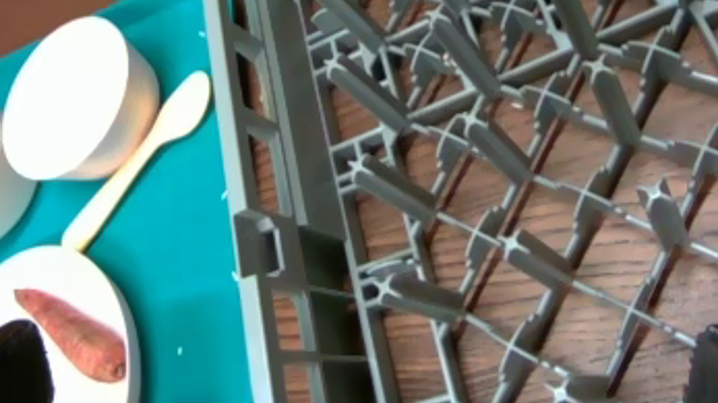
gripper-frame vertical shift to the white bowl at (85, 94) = 10.8 centimetres down
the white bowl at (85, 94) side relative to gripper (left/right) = Left
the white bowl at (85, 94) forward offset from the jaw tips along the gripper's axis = 34.9 centimetres
